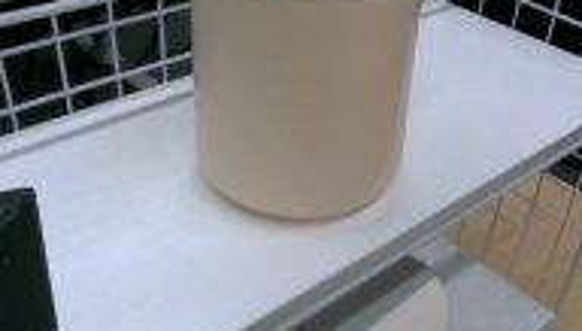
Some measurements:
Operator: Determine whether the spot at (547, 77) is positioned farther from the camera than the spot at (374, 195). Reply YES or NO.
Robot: YES.
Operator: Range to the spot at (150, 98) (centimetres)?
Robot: From where the picture was taken, the spot at (150, 98) is about 32.1cm away.
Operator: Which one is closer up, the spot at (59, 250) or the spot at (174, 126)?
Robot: In this photo, of the spot at (59, 250) and the spot at (174, 126), the one closer to the camera is the spot at (59, 250).
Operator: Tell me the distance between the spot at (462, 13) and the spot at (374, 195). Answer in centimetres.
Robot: The spot at (462, 13) and the spot at (374, 195) sit about 21.5cm from each other.
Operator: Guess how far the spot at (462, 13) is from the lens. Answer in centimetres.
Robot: The camera sees the spot at (462, 13) at a depth of 42.4cm.
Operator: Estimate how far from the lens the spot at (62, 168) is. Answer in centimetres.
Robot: The spot at (62, 168) is at a depth of 27.4cm.
